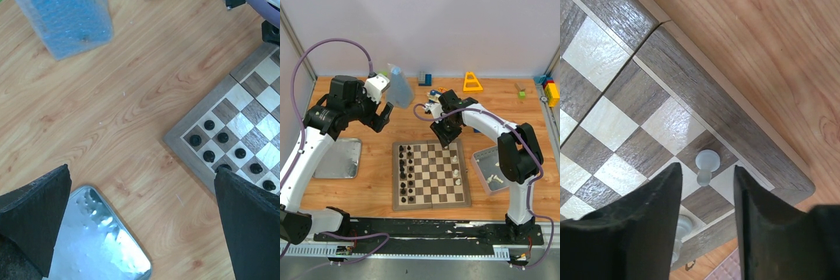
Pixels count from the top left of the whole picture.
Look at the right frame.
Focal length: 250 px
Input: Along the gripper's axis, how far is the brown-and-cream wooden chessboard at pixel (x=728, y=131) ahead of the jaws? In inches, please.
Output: 0.8 inches
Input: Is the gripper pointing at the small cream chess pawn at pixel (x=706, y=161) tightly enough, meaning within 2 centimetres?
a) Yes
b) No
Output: a)
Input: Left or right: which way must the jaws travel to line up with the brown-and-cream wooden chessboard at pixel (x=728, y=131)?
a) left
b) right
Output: b)
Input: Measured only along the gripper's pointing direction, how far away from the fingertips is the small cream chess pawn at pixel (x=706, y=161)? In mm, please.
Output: 11 millimetres
